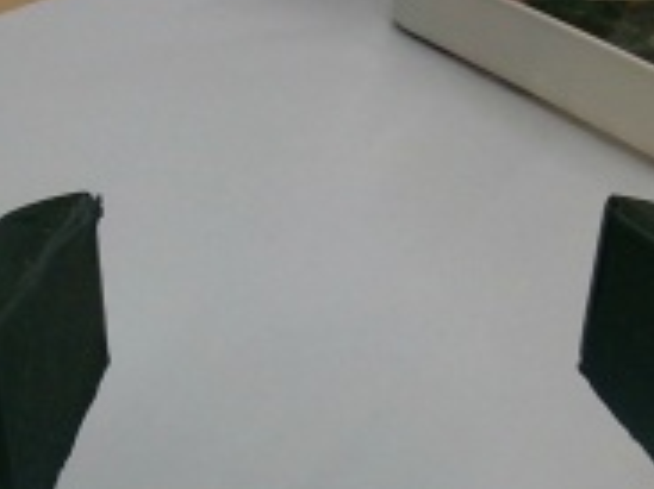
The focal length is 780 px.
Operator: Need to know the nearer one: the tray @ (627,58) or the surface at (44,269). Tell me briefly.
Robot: The surface at (44,269) is in front.
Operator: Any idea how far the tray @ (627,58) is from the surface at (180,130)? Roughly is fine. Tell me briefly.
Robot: Roughly 224 mm.
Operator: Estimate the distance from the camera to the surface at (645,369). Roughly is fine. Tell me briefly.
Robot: Somewhere near 96 mm.
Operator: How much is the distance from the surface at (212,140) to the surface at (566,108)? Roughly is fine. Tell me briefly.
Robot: It comes to 199 mm.
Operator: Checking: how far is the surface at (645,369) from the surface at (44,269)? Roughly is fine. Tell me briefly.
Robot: I get 72 mm.
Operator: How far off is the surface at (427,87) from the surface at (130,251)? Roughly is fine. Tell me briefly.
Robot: ~209 mm
